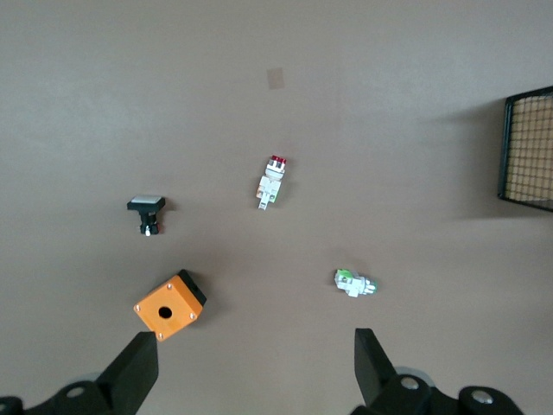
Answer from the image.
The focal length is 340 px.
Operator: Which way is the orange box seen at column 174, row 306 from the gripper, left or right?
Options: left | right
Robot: left
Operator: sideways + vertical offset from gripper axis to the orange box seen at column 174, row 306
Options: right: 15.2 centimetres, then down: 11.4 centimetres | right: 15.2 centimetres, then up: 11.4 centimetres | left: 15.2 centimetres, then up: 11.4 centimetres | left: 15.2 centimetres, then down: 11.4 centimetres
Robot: left: 15.2 centimetres, then down: 11.4 centimetres
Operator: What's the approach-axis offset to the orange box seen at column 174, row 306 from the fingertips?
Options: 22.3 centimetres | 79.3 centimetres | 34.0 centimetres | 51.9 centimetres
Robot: 34.0 centimetres
